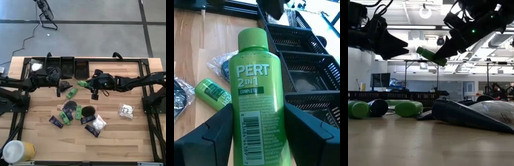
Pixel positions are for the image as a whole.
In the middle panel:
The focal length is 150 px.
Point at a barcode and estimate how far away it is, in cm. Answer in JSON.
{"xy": [254, 133], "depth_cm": 8.9}
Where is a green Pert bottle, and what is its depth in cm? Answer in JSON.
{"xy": [254, 92], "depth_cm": 9.3}
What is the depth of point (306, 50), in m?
0.45
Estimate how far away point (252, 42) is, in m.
0.10
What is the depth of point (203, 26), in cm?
40.8
